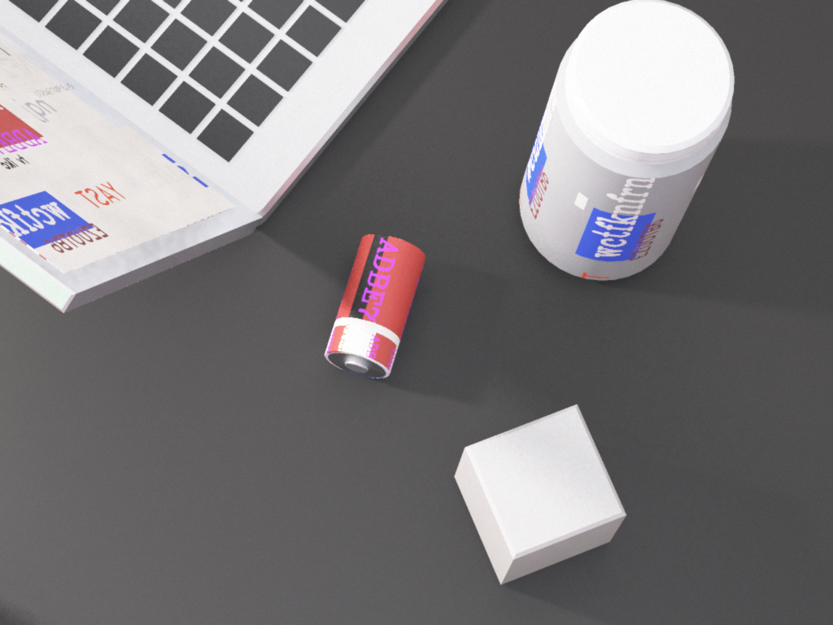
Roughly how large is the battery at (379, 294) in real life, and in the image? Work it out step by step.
Actual size: about 5.4 cm
Edges: (354, 373), (397, 239)
Size in the image = sqrt((397 - 354)^2 + (373 - 239)^2) = 141 px
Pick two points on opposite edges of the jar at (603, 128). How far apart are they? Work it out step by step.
Actual size: about 6.2 cm
Edges: (548, 101), (701, 177)
Size in the image = sqrt((701 - 548)^2 + (177 - 101)^2) = 171 px
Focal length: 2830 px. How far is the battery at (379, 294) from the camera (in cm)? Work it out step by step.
Distance = focal length * actual size / size in the image = 2830 * 5.4 / 141 = 108.4 cm
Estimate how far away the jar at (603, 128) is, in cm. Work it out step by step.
Distance = focal length * actual size / size in the image = 2830 * 6.2 / 171 = 102.6 cm
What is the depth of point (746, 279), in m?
1.123
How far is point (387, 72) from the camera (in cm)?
113.5
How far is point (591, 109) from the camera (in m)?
0.988
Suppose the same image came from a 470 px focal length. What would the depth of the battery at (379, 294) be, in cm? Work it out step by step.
Distance = focal length * actual size / size in the image = 470 * 5.4 / 141 = 18.0 cm
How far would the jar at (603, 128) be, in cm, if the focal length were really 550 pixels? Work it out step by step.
Distance = focal length * actual size / size in the image = 550 * 6.2 / 171 = 19.9 cm
